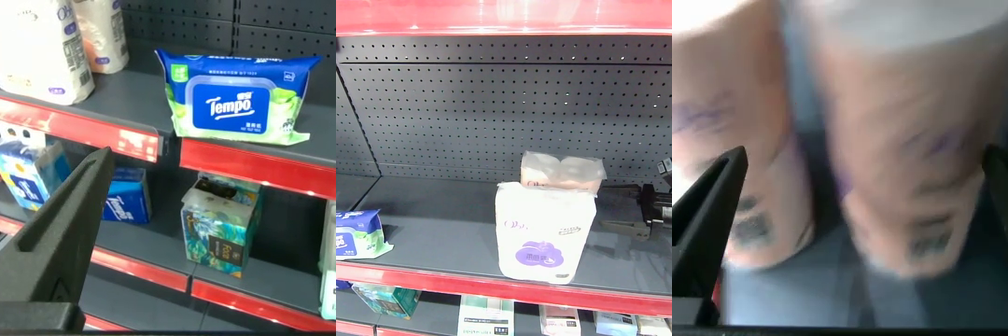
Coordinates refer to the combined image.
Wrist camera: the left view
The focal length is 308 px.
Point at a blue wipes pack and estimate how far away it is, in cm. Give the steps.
Location: (233, 93)
Edge pixels: (167, 94), (301, 101)
Apparent size = √((301 − 167)² + (101 − 94)²) = 134 px
True size ≈ 17.2 cm
Depth = focal length × true size / apparent size = 308 × 17.2 / 134 = 39.5 cm
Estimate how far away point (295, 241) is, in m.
0.762
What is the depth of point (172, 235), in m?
0.765
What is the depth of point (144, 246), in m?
0.743
